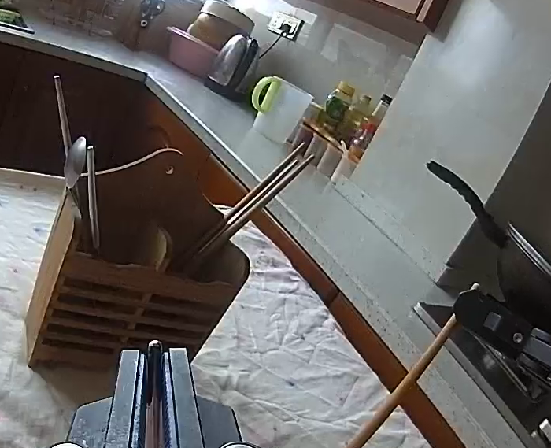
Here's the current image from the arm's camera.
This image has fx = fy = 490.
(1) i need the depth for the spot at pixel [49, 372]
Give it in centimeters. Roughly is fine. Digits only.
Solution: 35
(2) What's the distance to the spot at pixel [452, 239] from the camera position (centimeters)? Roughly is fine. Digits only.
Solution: 97
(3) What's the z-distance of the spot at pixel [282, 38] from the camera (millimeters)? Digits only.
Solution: 1796
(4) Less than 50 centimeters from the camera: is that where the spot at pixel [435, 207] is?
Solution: No.
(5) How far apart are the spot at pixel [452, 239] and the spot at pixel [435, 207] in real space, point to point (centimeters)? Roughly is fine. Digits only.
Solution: 8
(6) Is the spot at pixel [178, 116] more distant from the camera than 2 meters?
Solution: No.
